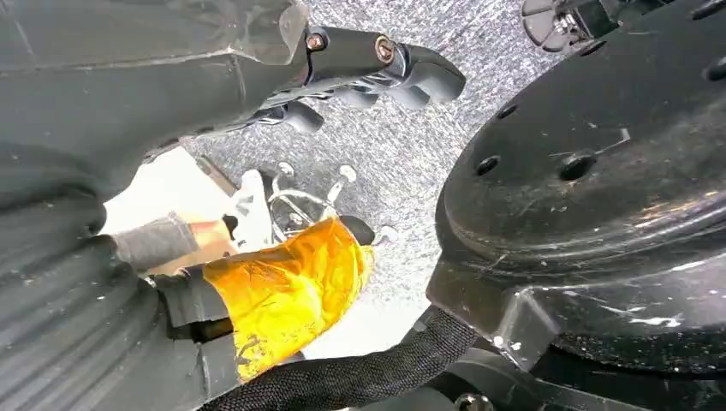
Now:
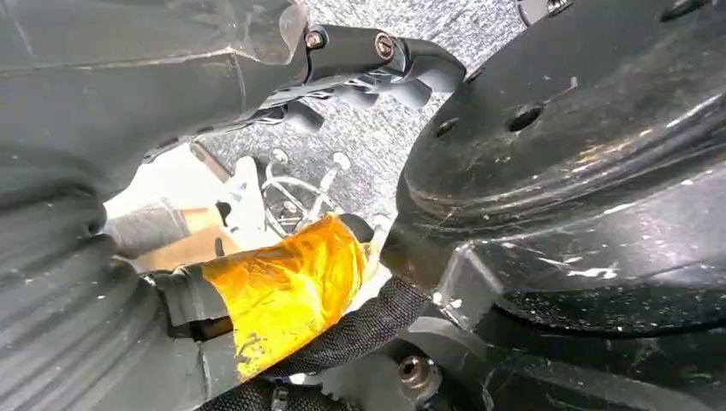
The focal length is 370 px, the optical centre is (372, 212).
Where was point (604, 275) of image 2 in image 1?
[667, 323]
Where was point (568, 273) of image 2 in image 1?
[630, 320]
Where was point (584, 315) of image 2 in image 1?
[639, 355]
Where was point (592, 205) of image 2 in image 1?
[659, 261]
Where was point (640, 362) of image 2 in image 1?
[702, 404]
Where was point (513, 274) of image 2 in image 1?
[572, 318]
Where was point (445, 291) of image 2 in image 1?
[505, 334]
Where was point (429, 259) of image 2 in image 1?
[485, 301]
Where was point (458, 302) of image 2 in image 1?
[518, 345]
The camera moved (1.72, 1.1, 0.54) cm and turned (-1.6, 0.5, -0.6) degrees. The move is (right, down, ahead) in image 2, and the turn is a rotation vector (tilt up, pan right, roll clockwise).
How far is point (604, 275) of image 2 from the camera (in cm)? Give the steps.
Match in image 1: (667, 323)
Lens distortion: small
Without the rotation = (667, 323) rotated by (1.6, -0.5, 0.6) degrees = (658, 314)
Shift in x = 658 - 604 = 54 px
Pixels from centre = 658 - 372 = 286 px
Depth = (focal length * move right - pixels from centre * move ahead) / shift = (370 * 1.72 - 286 * 0.54) / 54 = (636.4 - 154.44) / 54 = 481.96 / 54 = 8.9 cm
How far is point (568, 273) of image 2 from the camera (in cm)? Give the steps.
Match in image 1: (630, 320)
Lens distortion: small
Without the rotation = (630, 320) rotated by (1.6, -0.5, 0.6) degrees = (622, 311)
Shift in x = 622 - 568 = 54 px
Pixels from centre = 622 - 372 = 250 px
Depth = (focal length * move right - pixels from centre * move ahead) / shift = (370 * 1.72 - 250 * 0.54) / 54 = (636.4 - 135) / 54 = 501.4 / 54 = 9.3 cm
